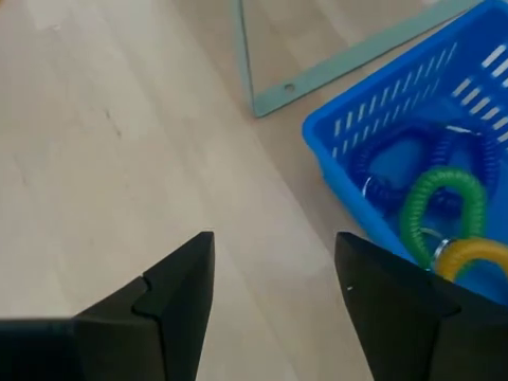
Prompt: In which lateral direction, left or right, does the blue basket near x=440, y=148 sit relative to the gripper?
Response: That's right.

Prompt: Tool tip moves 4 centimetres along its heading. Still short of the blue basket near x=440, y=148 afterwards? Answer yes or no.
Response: yes

